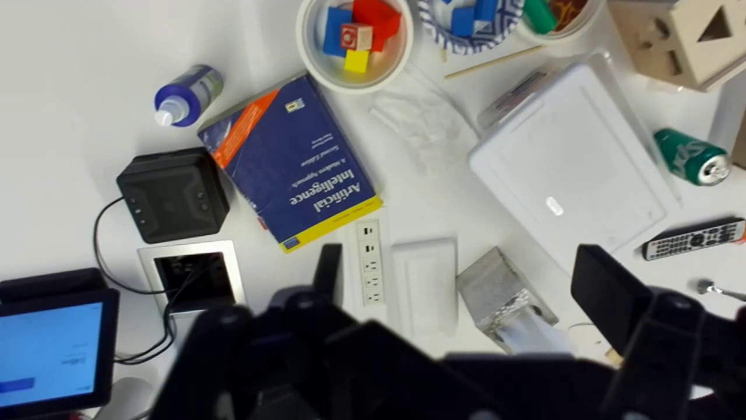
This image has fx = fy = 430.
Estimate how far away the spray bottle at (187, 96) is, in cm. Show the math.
Actual size ≈ 5.5 cm
Edge pixels: (176, 79), (200, 116)
Size in the image = √((200 - 176)² + (116 - 79)²) = 44 px
Distance from the camera = focal length · actual size / size in the image = 430 · 5.5 / 44 = 53.8 cm
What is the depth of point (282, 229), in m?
0.712
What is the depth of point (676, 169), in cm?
71.1
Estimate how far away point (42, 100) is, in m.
0.608
